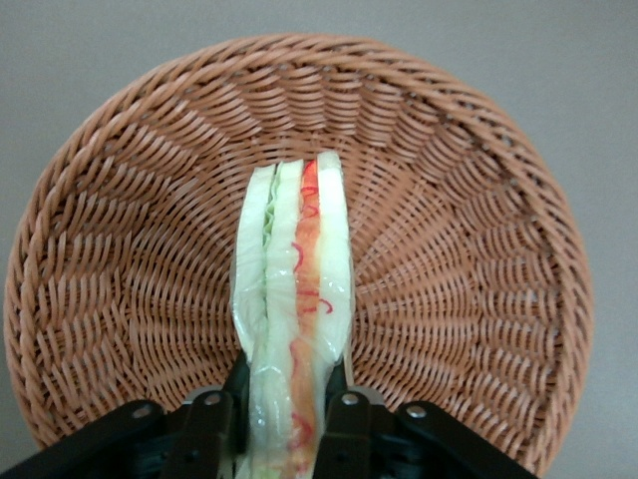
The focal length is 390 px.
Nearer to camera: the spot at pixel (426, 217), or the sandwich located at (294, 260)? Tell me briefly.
Looks like the sandwich located at (294, 260).
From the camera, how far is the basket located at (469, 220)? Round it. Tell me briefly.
That's 22 centimeters.
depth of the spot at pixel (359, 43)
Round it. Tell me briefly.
Looks like 18 centimeters.
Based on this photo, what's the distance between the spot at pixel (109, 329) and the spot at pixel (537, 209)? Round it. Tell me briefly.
approx 24 centimeters
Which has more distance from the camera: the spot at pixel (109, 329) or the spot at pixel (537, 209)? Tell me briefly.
The spot at pixel (109, 329) is the more distant one.
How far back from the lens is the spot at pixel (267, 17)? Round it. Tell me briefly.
Looks like 23 centimeters.
